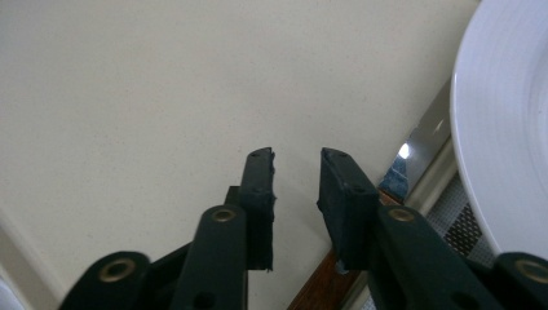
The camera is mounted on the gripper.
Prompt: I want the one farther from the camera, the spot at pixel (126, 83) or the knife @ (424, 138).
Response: The spot at pixel (126, 83)

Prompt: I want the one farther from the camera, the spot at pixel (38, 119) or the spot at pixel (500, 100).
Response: The spot at pixel (38, 119)

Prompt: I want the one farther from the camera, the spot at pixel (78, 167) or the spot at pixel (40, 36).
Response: The spot at pixel (40, 36)

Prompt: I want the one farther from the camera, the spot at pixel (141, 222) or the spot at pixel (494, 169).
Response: The spot at pixel (141, 222)

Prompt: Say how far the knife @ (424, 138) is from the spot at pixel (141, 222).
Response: 5.7 inches

